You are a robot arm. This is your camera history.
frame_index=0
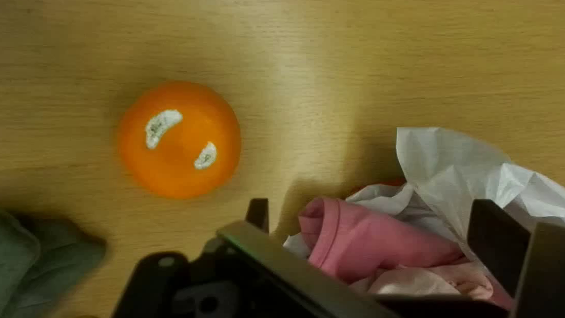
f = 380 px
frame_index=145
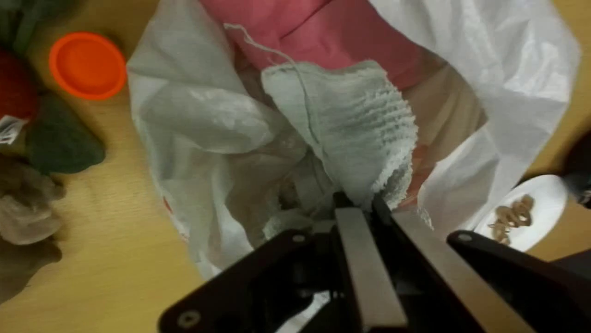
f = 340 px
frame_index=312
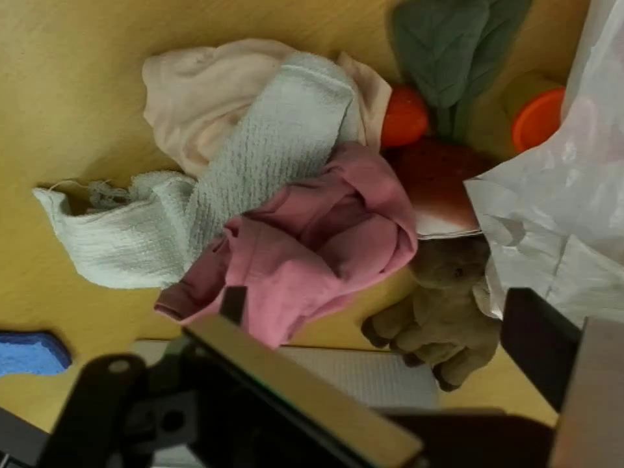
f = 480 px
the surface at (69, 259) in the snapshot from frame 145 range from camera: 0.418 m
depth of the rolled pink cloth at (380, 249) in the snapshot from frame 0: 0.280 m
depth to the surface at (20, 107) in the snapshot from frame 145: 0.257 m
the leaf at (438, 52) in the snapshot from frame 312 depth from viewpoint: 0.328 m
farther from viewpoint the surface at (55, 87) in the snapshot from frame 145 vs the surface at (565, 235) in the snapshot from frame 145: the surface at (565, 235) in the snapshot from frame 145
